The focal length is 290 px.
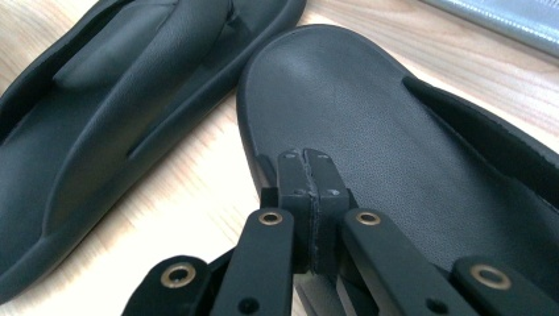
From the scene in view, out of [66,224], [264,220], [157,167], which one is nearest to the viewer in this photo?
[264,220]

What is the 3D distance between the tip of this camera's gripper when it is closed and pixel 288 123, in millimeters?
48

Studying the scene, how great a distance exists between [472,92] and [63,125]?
9.35 inches

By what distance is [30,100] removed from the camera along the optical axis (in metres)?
0.175

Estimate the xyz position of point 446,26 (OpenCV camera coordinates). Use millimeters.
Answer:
(100, -78, 170)

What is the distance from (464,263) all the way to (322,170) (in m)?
0.044

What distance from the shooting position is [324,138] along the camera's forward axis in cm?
14.7

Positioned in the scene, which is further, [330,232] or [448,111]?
[448,111]

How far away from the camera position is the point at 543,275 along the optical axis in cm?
9.6

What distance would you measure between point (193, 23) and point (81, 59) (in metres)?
0.101

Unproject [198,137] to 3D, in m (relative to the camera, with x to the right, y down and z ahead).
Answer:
(-0.051, -0.013, 0.181)

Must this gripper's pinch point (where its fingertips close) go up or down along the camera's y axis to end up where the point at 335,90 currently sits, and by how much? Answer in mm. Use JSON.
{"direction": "up", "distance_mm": 44}

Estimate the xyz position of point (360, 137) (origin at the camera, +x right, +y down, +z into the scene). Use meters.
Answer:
(0.041, -0.010, 0.144)

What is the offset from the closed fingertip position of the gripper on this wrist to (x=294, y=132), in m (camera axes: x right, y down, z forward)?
(-0.001, -0.020, 0.038)

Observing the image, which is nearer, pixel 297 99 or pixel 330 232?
pixel 330 232

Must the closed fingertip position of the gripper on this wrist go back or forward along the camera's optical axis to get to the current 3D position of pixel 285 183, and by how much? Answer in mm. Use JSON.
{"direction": "back", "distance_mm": 29}

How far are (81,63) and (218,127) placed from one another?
0.330 feet

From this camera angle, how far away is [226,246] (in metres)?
0.154

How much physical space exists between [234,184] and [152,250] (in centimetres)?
5.9

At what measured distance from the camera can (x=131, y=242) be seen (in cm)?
16.7

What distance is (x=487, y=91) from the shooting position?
15.1 centimetres

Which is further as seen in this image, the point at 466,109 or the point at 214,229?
the point at 214,229

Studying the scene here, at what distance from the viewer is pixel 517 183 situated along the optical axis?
11.2cm

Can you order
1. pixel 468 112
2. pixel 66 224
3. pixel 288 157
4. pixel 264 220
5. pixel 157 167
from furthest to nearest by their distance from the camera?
pixel 157 167 > pixel 66 224 > pixel 468 112 > pixel 288 157 > pixel 264 220

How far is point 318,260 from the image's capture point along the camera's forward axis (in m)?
0.082

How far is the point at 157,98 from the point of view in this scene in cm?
14.3

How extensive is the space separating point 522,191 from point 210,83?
0.155 m
